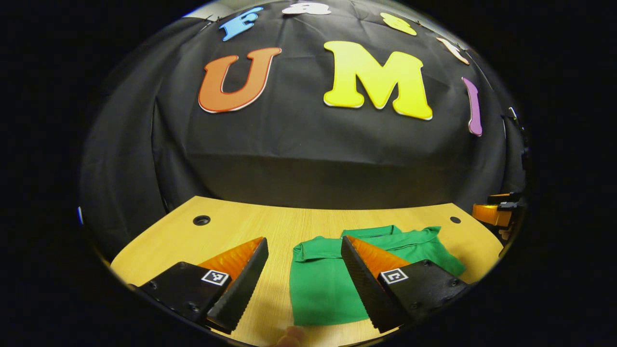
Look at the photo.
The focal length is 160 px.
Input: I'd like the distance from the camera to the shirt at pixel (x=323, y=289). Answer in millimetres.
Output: Estimated at 184 mm.
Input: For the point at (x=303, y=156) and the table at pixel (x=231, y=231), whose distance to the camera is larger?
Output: That's the point at (x=303, y=156).
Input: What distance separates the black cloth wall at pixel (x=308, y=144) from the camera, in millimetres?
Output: It's 387 mm away.
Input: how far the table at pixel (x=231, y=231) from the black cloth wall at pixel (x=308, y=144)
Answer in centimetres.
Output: Somewhere around 31.1 cm.
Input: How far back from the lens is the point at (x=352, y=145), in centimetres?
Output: 37.8 cm or so.
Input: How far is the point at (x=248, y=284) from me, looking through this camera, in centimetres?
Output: 7.6 cm.
